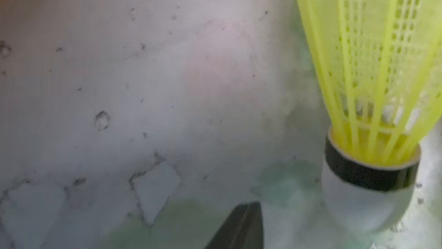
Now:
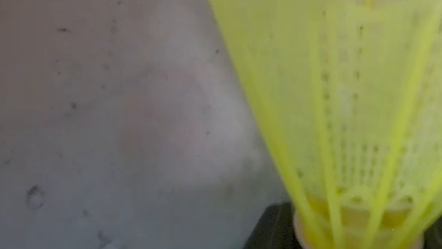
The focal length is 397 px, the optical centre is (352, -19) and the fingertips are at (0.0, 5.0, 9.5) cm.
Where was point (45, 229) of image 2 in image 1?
[107, 147]
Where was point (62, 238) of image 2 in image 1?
[122, 156]
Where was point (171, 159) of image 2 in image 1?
[221, 95]
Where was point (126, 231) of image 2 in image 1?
[178, 152]
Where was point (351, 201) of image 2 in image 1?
[361, 94]
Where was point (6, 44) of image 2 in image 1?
out of view
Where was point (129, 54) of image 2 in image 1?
[193, 9]
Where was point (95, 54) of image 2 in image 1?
[165, 6]
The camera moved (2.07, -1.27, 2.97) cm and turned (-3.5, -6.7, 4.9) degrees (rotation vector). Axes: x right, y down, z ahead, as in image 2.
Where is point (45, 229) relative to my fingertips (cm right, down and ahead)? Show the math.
Match in image 1: (107, 147)
Lens distortion: small
Corrected for the turn = (107, 147) rotated by (3.5, 6.7, -4.9) degrees = (184, 127)
Disparity in x = 184 − 45 = 139 px
Pixels from centre = 184 − 352 = -168 px
Depth = (focal length × move right − pixels from centre × move ahead) ÷ disparity = (397 × 2.07 − (-168) × 2.97) ÷ 139 = (821.79 − (-498.96)) ÷ 139 = 1320.75 ÷ 139 = 9.5 cm
Right of the camera ≈ -7.4 cm
Down from the camera ≈ 5.5 cm
From the fingertips = (right, down, depth) − fingertips = (-7.4, 5.5, 9.5) − (0.0, 5.0, 9.5) = (-7.4, 0.5, 0.0) cm
Would closing now pinch that exact spot? no
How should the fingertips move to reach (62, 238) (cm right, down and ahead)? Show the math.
Match in image 1: (122, 156)
Lens distortion: small
Corrected for the turn = (122, 156) rotated by (3.5, 6.7, -4.9) degrees = (198, 135)
Disparity in x = 198 − 62 = 136 px
Pixels from centre = 198 − 352 = -154 px
Depth = (focal length × move right − pixels from centre × move ahead) ÷ disparity = (397 × 2.07 − (-154) × 2.97) ÷ 136 = (821.79 − (-457.38)) ÷ 136 = 1279.17 ÷ 136 = 9.4 cm
Right of the camera ≈ -6.9 cm
Down from the camera ≈ 5.7 cm
From the fingertips = (right, down, depth) − fingertips = (-6.9, 5.7, 9.4) − (0.0, 5.0, 9.5) = (-6.9, 0.7, -0.1) cm
Would closing now pinch that exact spot? no
